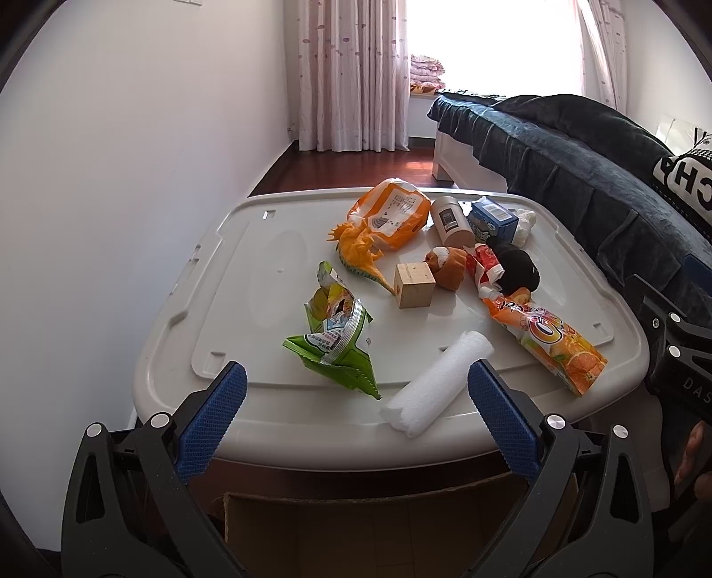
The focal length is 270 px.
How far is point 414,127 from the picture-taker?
1.837 meters

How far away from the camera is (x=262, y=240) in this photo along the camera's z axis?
0.383 metres

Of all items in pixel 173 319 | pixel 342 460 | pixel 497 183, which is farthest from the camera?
pixel 497 183

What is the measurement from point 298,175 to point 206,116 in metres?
0.885

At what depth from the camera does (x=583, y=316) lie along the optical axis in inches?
10.37

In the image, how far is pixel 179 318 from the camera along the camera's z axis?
0.889 feet

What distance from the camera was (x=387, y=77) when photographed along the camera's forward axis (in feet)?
4.747

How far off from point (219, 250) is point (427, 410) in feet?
1.138

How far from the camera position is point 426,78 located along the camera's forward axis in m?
1.590

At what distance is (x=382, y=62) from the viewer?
1355mm

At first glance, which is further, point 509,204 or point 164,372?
point 509,204

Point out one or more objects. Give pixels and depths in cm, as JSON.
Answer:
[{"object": "crumpled green snack wrapper", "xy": [334, 338], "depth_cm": 18.6}, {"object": "white foam roll", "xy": [438, 383], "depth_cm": 19.6}]

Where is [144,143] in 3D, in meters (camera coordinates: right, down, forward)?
(-0.508, -0.345, 0.430)

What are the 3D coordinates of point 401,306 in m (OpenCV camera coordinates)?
(0.045, 0.018, 0.284)

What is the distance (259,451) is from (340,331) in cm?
11.6

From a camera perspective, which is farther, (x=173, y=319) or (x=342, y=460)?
(x=173, y=319)

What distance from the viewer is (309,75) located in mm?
1434

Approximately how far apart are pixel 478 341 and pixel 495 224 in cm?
18.4
